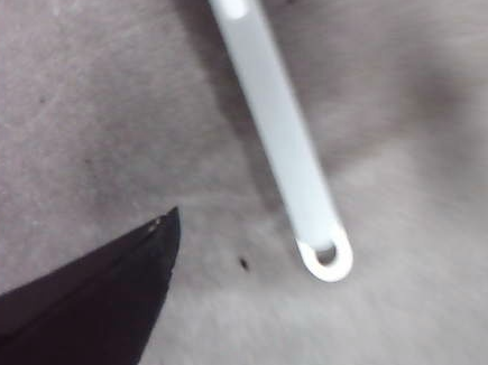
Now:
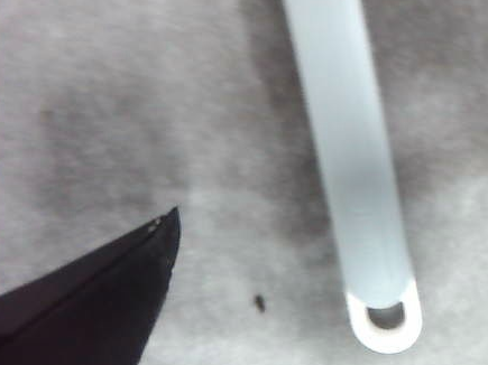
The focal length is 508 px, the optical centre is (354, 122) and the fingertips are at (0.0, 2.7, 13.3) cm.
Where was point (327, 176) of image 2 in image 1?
[276, 171]
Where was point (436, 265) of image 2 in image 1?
[356, 220]
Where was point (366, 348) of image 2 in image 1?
[317, 279]
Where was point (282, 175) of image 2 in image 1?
[247, 178]
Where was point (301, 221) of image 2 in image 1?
[263, 206]
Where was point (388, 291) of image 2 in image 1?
[324, 235]
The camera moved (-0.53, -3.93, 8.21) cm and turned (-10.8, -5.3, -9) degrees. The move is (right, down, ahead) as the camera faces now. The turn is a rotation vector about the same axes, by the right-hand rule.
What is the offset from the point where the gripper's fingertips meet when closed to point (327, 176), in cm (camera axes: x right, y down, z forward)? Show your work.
In image 1: (276, 171)
Lens distortion: small
With the camera's turn undone = (276, 171) rotated by (10.8, 5.3, 9) degrees = (324, 66)
Shift in y = 66 - 176 = -110 px
Pixels from centre = 66 - 122 = -56 px
Depth = (focal length * move down - pixels from centre * move ahead) / shift = (508 * (-3.93) - (-56) * 8.21) / (-110) = (-1996.44 - (-459.76)) / (-110) = -1536.68 / (-110) = 14.0 cm
Right of the camera = (x - centre x) * depth / focal length = (327 - 354) * 14.0 / 508 = -0.7 cm
Down from the camera = (y - centre y) * depth / focal length = (176 - 122) * 14.0 / 508 = 1.5 cm
From the fingertips = (right, down, depth) - fingertips = (-0.7, 1.5, 14.0) - (0.0, 2.7, 13.3) = (-0.7, -1.2, 0.7) cm
Between the fingers? maybe
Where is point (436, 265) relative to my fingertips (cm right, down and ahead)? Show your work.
In image 1: (356, 220)
Lens distortion: small
With the camera's turn undone = (356, 220) rotated by (10.8, 5.3, 9) degrees = (395, 126)
Shift in y = 126 - 265 = -139 px
Pixels from centre = 126 - 122 = 4 px
Depth = (focal length * move down - pixels from centre * move ahead) / shift = (508 * (-3.93) - 4 * 8.21) / (-139) = (-1996.44 - 32.84) / (-139) = -2029.28 / (-139) = 14.6 cm
Right of the camera = (x - centre x) * depth / focal length = (436 - 354) * 14.6 / 508 = 2.4 cm
Down from the camera = (y - centre y) * depth / focal length = (265 - 122) * 14.6 / 508 = 4.1 cm
From the fingertips = (right, down, depth) - fingertips = (2.4, 4.1, 14.6) - (0.0, 2.7, 13.3) = (2.4, 1.4, 1.3) cm
Between the fingers? no
